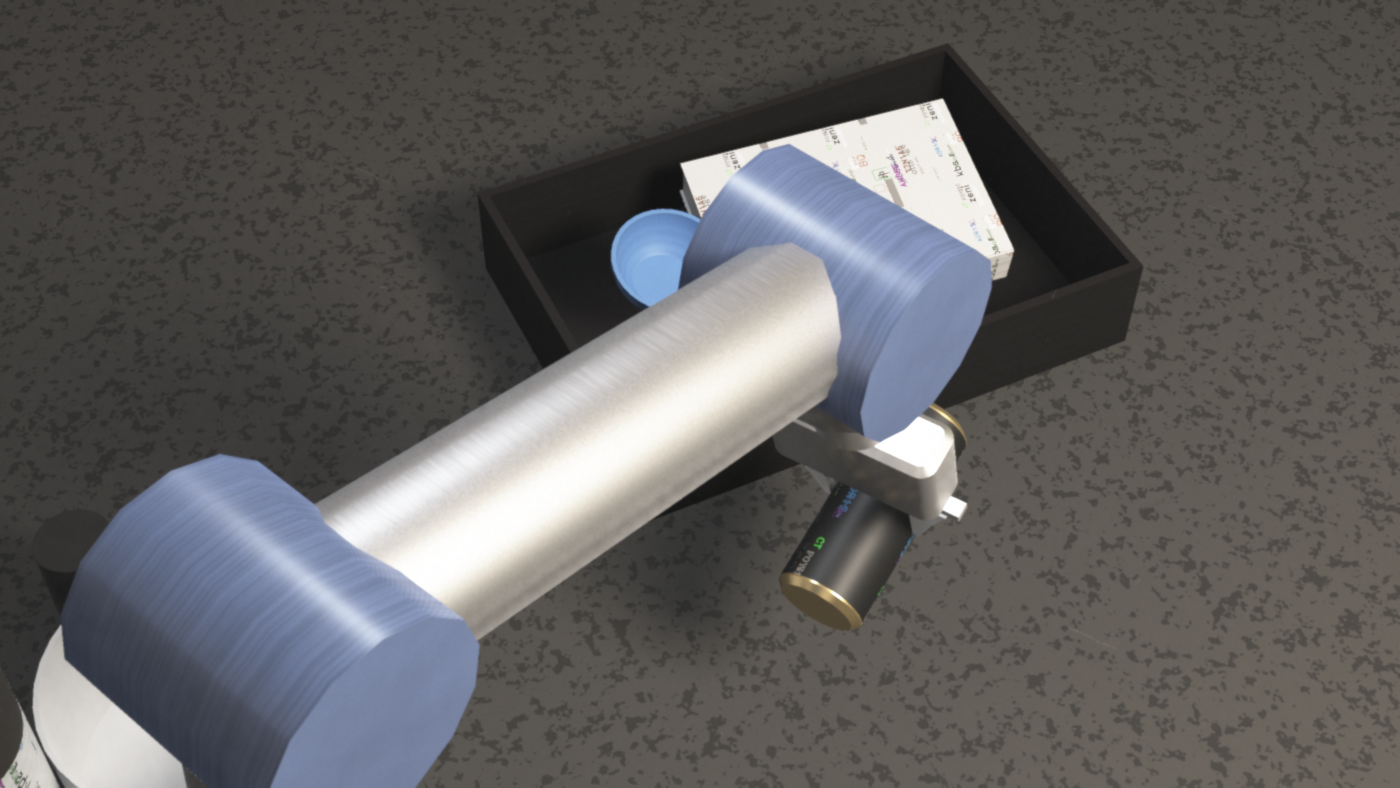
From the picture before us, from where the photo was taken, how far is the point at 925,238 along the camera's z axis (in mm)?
871

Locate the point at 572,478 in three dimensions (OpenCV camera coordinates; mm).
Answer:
(-49, 32, 750)

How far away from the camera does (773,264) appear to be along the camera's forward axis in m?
0.859

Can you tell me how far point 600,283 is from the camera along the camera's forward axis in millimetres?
1412

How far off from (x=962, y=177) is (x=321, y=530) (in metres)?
0.791

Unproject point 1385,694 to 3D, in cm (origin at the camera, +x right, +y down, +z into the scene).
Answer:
(41.7, 18.3, 119.3)

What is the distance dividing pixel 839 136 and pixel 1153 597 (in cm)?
39.7

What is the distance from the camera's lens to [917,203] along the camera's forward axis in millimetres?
1371

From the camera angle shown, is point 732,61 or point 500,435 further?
point 732,61

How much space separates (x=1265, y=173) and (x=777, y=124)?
1.240 ft

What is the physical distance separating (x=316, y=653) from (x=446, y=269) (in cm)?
80.5

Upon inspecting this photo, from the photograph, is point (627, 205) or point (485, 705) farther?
point (627, 205)

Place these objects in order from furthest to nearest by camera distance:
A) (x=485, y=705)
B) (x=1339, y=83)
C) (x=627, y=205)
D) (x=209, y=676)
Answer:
1. (x=1339, y=83)
2. (x=627, y=205)
3. (x=485, y=705)
4. (x=209, y=676)

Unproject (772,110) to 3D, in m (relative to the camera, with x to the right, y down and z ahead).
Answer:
(0.053, -0.207, 1.433)

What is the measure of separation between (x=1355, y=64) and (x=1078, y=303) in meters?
0.427

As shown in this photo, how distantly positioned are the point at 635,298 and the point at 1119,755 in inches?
16.78

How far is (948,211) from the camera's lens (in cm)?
136.8

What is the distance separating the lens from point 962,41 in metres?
1.595

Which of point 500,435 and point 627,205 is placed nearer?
point 500,435

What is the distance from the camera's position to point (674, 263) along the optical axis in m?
1.354

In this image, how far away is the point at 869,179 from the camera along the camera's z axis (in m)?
1.380

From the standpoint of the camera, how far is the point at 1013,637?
47.97 inches

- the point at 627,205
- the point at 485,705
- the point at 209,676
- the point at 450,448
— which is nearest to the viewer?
the point at 209,676
